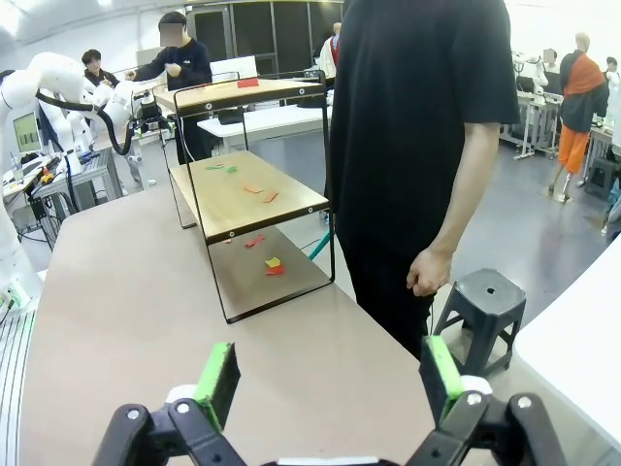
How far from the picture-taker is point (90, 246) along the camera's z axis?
0.82m

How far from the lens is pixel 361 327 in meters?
0.53

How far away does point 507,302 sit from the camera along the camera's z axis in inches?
45.29

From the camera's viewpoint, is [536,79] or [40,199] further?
[536,79]

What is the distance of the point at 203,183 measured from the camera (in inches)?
26.22

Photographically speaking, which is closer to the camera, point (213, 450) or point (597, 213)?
point (213, 450)

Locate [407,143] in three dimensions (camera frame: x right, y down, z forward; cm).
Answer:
(16.7, -17.0, 57.5)

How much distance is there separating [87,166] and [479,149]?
7.772 ft

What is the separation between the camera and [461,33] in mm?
444

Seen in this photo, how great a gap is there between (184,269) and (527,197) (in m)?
3.05

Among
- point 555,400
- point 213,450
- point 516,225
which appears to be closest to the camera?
point 213,450

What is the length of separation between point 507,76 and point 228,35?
699.2 cm

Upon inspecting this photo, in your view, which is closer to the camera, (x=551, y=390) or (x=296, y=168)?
(x=551, y=390)

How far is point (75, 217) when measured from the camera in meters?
1.01

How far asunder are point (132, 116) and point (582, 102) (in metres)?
3.02

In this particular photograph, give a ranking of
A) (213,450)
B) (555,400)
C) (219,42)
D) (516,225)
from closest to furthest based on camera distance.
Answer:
1. (213,450)
2. (555,400)
3. (516,225)
4. (219,42)

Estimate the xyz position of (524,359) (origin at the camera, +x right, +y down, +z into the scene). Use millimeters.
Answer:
(319, 176, 433)

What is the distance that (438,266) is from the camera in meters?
0.66

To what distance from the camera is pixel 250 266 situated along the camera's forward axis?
0.70 meters

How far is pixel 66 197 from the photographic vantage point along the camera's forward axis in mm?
2003

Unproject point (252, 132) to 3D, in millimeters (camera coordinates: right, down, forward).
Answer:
(-331, -624, 1924)

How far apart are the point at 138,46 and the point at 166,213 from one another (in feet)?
19.42

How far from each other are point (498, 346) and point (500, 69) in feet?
4.29
